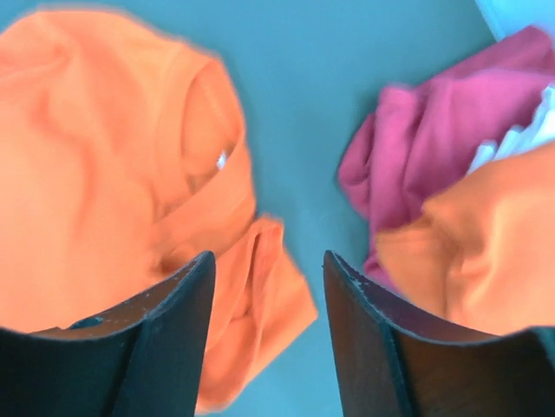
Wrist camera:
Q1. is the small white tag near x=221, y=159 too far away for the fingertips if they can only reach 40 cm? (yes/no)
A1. no

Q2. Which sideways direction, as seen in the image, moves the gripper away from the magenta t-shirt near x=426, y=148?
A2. left

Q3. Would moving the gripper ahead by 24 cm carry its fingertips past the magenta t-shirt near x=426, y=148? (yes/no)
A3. yes

